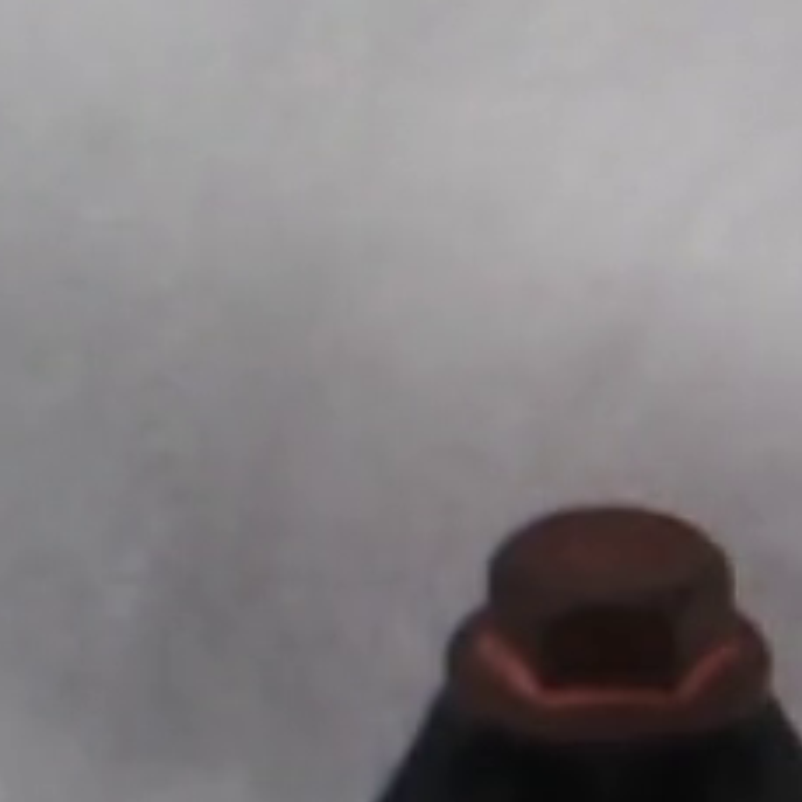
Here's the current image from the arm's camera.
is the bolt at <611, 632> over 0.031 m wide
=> no
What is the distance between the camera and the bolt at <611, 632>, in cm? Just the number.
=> 9.8
